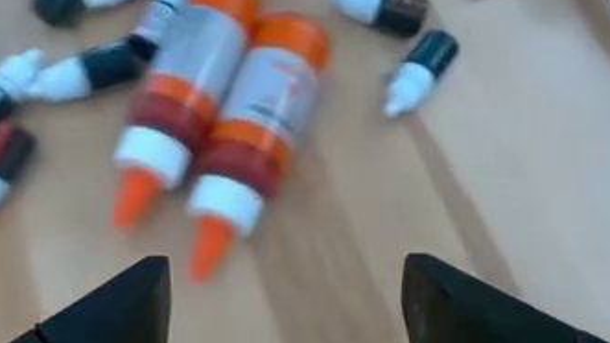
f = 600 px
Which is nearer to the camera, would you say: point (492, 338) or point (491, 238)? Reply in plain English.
Out of point (492, 338) and point (491, 238), closest to the camera is point (492, 338).
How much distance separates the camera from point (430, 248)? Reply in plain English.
Point (430, 248) appears at a camera distance of 268 mm.
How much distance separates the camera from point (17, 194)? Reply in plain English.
Point (17, 194) is at a depth of 242 mm.
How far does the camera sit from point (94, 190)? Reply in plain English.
Along the camera's viewing axis, point (94, 190) is 249 mm out.
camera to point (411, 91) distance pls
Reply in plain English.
The camera depth at point (411, 91) is 278 mm.
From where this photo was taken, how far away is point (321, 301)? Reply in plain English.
In camera coordinates, point (321, 301) has a depth of 250 mm.
